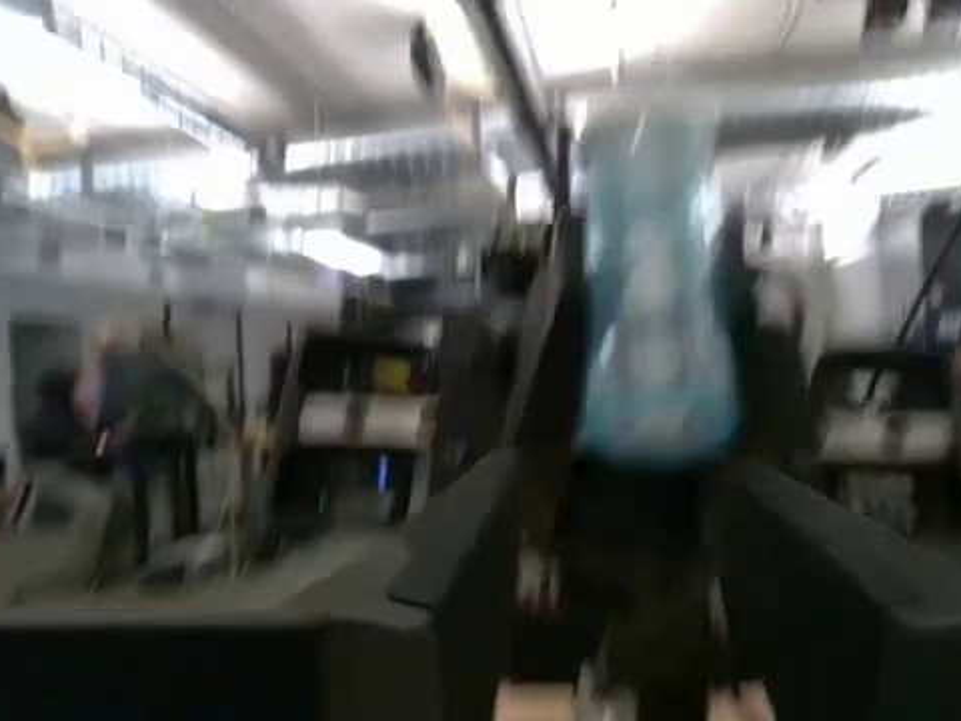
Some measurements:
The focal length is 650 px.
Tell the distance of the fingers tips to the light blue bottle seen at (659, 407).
15 millimetres away.
